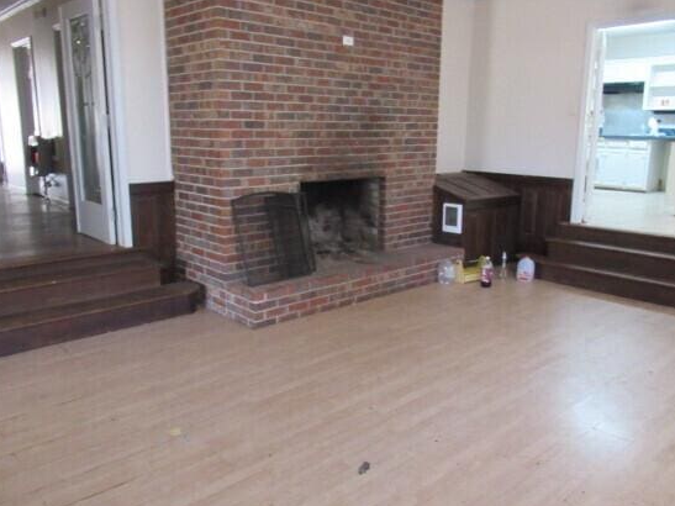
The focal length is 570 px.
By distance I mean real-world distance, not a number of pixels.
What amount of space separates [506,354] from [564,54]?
3.49m

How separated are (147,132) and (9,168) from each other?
220 inches

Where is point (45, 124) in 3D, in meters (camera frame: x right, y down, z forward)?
(-3.66, -1.61, 7.19)

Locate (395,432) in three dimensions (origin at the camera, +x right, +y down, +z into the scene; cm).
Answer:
(28, 85, 268)

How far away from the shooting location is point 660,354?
3609 mm

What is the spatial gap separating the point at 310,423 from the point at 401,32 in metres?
3.74

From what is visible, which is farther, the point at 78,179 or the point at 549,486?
the point at 78,179

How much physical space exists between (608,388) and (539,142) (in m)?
3.40

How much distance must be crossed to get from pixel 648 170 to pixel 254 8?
7193mm

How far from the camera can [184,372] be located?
10.9 ft

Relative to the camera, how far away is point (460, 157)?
21.4 ft

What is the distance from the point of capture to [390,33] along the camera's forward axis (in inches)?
198

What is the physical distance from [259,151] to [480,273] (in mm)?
2404

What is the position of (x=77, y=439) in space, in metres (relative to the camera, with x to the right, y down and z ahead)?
(-1.18, 0.85, 2.61)

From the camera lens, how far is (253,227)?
14.3 feet

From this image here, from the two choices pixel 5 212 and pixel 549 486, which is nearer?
pixel 549 486

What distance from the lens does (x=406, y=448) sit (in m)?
2.55

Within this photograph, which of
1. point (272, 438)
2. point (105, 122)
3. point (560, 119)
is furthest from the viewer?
point (560, 119)

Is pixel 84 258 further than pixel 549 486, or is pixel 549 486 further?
pixel 84 258

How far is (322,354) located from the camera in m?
3.58

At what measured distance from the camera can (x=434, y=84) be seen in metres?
5.52

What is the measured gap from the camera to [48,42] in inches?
257

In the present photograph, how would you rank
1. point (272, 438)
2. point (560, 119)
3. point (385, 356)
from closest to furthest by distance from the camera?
point (272, 438), point (385, 356), point (560, 119)
